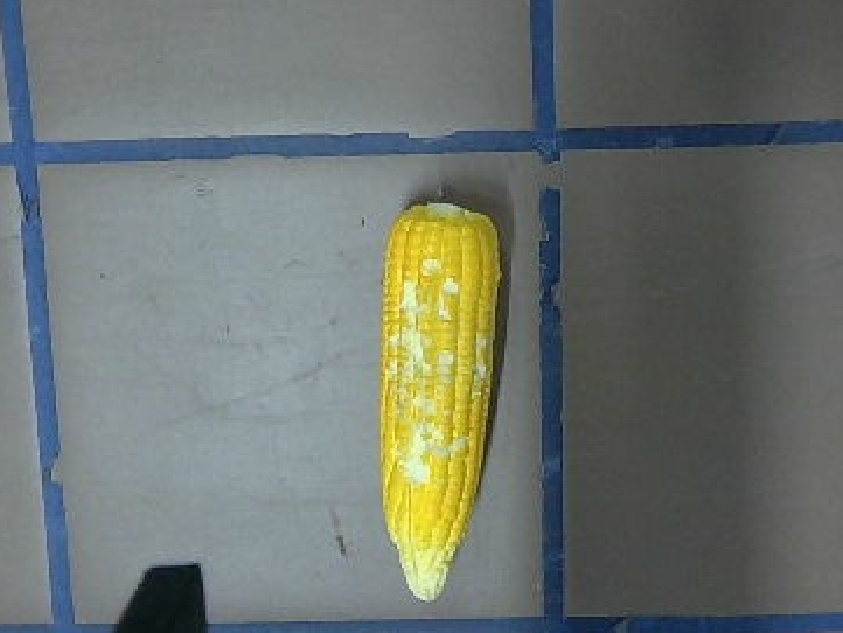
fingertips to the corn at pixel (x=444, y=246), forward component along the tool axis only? 0.291 m
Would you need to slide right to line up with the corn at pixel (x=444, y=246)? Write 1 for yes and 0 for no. 0
